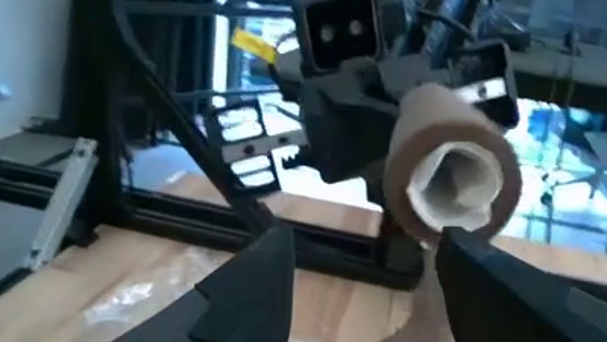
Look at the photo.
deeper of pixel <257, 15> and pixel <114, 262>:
Pixel <257, 15>
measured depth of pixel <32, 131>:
2.83 metres
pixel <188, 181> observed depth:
0.69 metres
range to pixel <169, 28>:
2.68 metres
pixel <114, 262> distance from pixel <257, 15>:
2.51 metres
